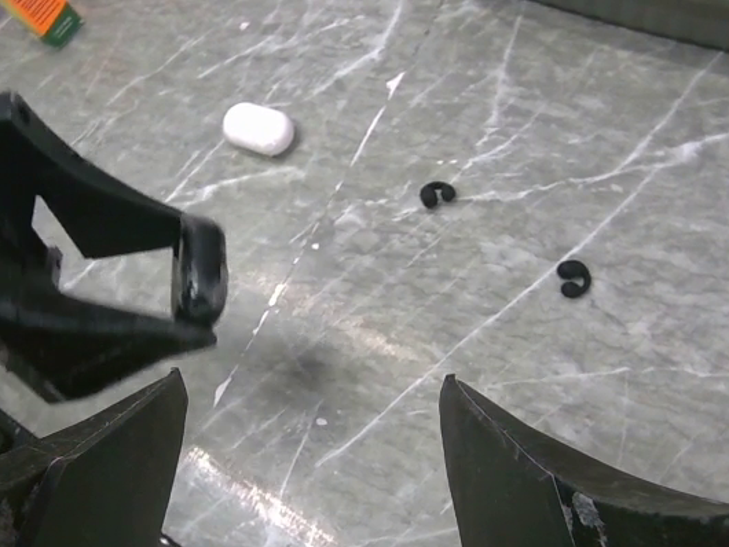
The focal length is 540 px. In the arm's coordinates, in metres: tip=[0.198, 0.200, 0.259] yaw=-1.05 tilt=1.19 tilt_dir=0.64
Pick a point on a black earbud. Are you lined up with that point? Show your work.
Black earbud: pixel (571, 268)
Where the gripper would land if lowered straight down: (426, 450)
Gap right in the picture ≈ 0.109 m
Gap up in the picture ≈ 0.123 m
Picture right, in the arm's axes = (cos(yaw), sin(yaw)) = (cos(-1.05), sin(-1.05)) = (0.498, -0.867)
Picture up, in the arm's axes = (-sin(yaw), cos(yaw)) = (0.867, 0.498)
Move = gap right × picture right + gap up × picture up = 0.109 × (0.498, -0.867) + 0.123 × (0.867, 0.498) = (0.161, -0.033) m
Goal = tip + move = (0.198, 0.200) + (0.161, -0.033) = (0.359, 0.167) m
Length of the move = √(0.161² + (-0.033)²) = 0.164 m
Lined up (within 0.02 m)? 0.164 ≥ 0.02, so no
